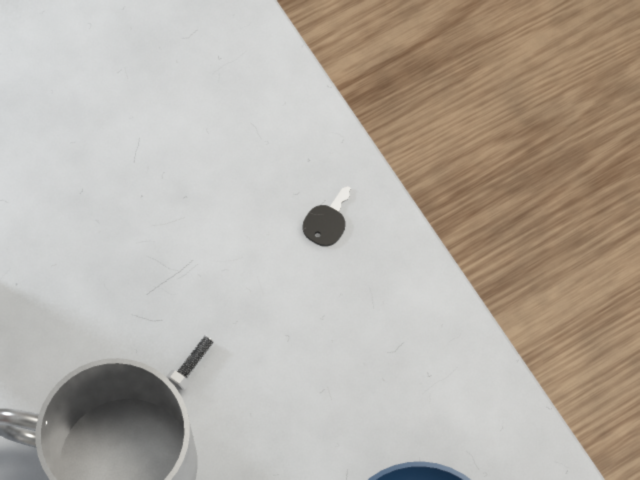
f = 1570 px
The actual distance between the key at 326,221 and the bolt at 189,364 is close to 13.1 cm.
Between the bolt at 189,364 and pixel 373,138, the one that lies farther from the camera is pixel 373,138.
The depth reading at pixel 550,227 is 172.0 cm.
